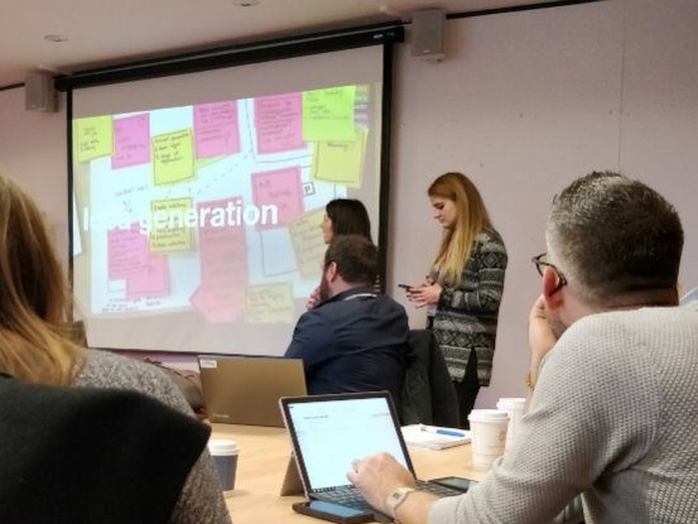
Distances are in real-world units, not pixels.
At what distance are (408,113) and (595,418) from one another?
3.65 m

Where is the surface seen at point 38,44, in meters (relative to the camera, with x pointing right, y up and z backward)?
(-1.81, 1.26, -5.35)

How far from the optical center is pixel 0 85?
6.40 meters

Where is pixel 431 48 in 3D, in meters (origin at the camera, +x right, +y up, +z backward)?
(0.41, 1.05, -4.55)

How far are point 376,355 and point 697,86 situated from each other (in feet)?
7.32

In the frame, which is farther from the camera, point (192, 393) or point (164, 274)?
point (164, 274)

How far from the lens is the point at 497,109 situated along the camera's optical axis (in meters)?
4.52

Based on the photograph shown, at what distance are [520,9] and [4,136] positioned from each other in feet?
12.6

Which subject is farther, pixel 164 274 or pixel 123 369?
pixel 164 274

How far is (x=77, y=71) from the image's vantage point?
601cm

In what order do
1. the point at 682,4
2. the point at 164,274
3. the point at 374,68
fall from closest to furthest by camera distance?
1. the point at 682,4
2. the point at 374,68
3. the point at 164,274

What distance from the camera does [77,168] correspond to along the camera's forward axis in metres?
6.04

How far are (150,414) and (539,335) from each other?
5.09ft

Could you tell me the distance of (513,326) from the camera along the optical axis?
449cm

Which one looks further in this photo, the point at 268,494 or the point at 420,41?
the point at 420,41

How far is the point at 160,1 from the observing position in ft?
14.8

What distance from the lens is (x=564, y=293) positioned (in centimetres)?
151

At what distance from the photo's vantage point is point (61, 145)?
6.18 meters

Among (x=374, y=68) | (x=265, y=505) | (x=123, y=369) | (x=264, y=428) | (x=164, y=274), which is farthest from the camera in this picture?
(x=164, y=274)

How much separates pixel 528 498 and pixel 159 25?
422 centimetres

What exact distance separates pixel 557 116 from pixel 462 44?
24.8 inches

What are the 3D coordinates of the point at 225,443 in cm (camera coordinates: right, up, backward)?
(-24, -35, -175)

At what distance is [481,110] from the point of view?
15.0ft
